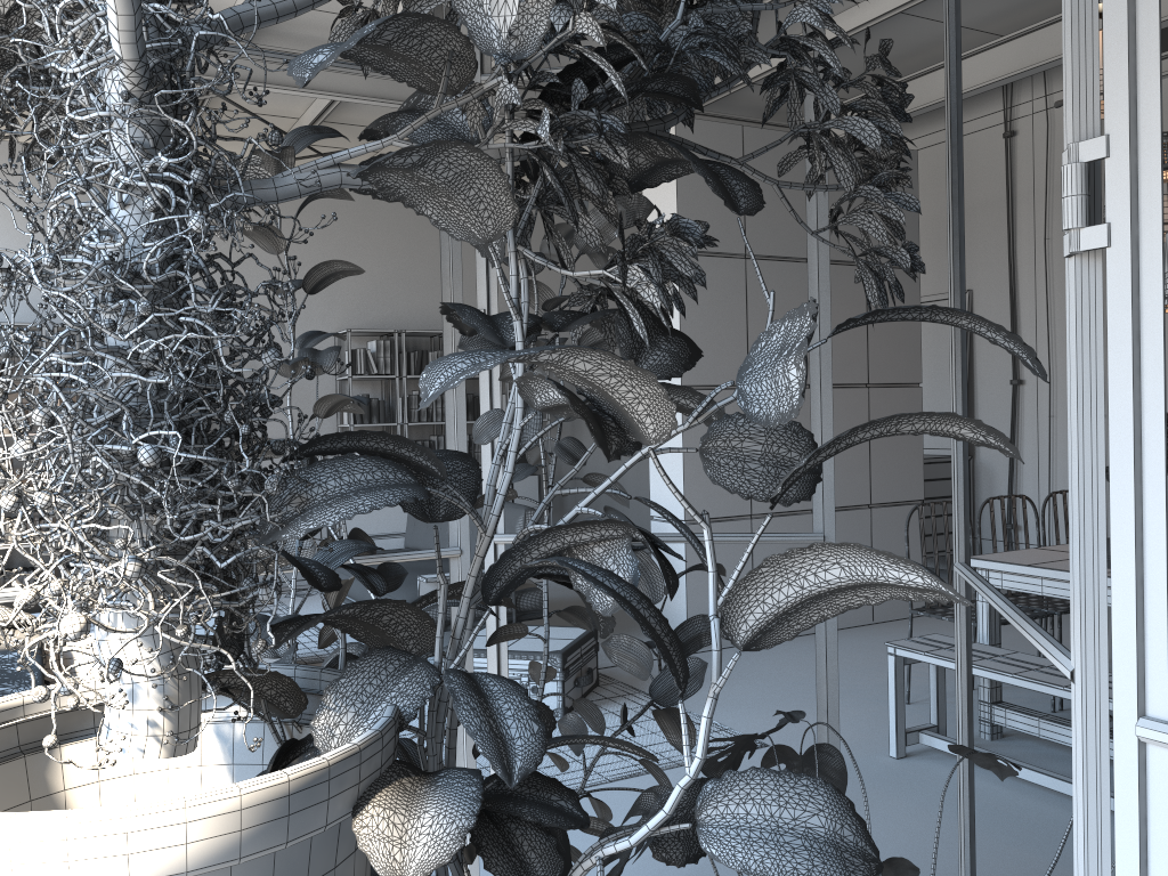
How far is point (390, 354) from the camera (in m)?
9.175
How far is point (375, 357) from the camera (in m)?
9.119
